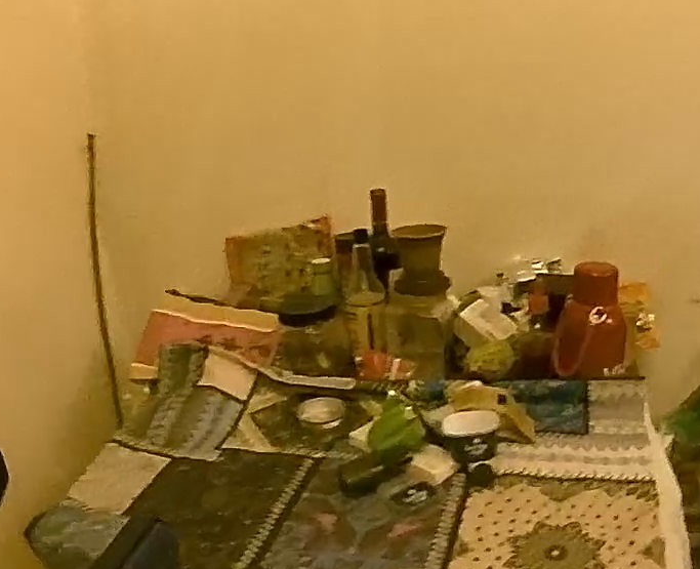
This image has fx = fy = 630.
### The surface at <228, 128> and the surface at <419, 38>: which one is nearer to the camera?
The surface at <419, 38>

### The surface at <26, 239> and the surface at <577, 91>: which one is nearer to the camera?
The surface at <577, 91>

### The surface at <445, 126> and the surface at <359, 527>: which one is nearer to the camera?
The surface at <359, 527>

### What's the distance to the surface at <351, 105> from the camera position?
114.1 centimeters

### So how far is the surface at <26, 239> from the surface at <228, 128>?
47.9 centimeters

